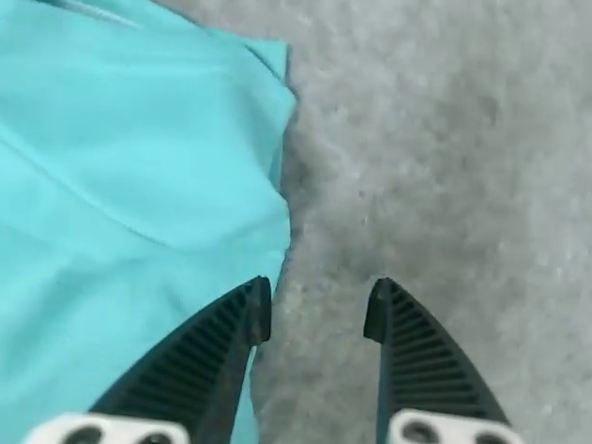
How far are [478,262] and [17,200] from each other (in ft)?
0.66

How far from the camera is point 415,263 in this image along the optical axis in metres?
0.20

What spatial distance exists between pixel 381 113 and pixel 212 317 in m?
0.12

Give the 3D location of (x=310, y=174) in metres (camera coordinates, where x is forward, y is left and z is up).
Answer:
(0.184, -0.006, 0.021)

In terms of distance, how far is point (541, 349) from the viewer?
0.23 meters

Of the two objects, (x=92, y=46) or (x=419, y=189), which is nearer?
(x=92, y=46)

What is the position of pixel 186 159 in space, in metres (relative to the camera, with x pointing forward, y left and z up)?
(0.166, 0.043, 0.024)

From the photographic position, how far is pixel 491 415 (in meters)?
0.08

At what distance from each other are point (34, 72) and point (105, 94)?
2.4cm

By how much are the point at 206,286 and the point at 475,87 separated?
149mm

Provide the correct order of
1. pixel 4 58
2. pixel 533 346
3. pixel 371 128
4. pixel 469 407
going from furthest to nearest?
pixel 533 346 → pixel 371 128 → pixel 4 58 → pixel 469 407

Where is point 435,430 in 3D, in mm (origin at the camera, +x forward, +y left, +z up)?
(73, -24, -36)

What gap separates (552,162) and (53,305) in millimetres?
234

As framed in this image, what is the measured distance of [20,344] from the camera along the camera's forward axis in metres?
0.17

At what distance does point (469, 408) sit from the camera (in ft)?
0.26

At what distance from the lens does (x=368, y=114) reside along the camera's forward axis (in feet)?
0.61

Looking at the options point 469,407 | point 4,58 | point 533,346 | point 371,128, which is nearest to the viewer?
point 469,407

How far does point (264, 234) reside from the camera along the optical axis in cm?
17.7

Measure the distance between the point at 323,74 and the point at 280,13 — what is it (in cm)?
2.9

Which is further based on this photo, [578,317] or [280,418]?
[578,317]

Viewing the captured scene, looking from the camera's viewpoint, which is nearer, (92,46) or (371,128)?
(92,46)

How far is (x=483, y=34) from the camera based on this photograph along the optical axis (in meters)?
0.19

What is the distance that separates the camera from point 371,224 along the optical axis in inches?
7.66
